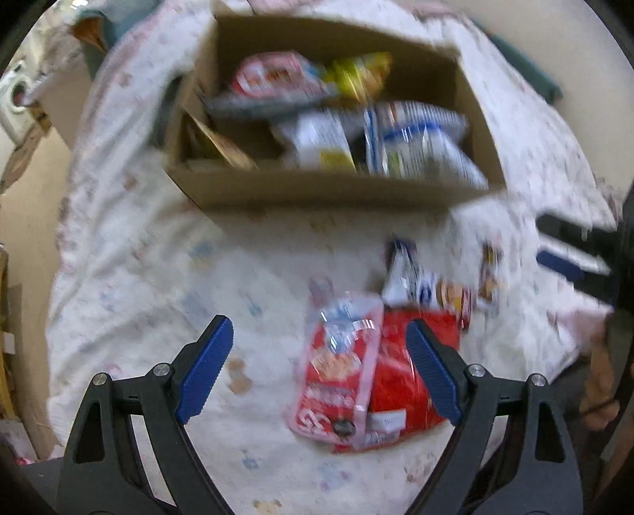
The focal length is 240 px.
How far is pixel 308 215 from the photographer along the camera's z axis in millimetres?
217

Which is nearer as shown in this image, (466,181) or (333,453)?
(333,453)

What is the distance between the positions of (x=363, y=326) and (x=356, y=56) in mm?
279

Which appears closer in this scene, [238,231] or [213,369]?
[213,369]

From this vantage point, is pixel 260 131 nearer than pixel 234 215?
No

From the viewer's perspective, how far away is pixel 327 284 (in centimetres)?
19.8

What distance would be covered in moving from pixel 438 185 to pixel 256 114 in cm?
16.5

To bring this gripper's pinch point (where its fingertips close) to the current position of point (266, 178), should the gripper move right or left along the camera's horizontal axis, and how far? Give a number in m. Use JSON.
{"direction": "left", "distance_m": 0.032}

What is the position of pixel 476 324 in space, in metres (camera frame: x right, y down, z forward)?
(0.159, 0.071, 0.201)

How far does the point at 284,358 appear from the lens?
0.169 m

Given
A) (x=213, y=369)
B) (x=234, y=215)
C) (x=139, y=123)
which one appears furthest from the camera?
(x=139, y=123)

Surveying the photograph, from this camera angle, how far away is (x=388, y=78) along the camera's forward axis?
0.800ft

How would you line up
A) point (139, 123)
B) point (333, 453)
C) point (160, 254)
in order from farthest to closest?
1. point (139, 123)
2. point (160, 254)
3. point (333, 453)

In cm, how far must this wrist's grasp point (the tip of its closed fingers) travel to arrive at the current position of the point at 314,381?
6.1

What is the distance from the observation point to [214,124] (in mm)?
205

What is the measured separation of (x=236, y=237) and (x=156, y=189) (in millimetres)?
112

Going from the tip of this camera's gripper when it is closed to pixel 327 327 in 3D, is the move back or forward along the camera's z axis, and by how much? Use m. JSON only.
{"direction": "forward", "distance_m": 0.044}

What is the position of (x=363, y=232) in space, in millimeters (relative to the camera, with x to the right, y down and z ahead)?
(42, -20, 222)

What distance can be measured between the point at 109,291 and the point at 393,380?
245 millimetres

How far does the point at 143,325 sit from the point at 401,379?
203 millimetres

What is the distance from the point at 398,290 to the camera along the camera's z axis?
0.589ft

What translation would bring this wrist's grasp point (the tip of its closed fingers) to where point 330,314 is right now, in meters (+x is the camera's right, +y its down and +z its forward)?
(0.009, 0.010, 0.048)

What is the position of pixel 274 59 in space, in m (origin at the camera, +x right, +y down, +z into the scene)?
(-0.040, -0.178, 0.168)

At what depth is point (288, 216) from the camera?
0.213 meters

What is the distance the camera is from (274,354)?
16.9 centimetres

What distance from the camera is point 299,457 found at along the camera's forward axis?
134 millimetres

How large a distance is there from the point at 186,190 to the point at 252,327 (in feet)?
0.365
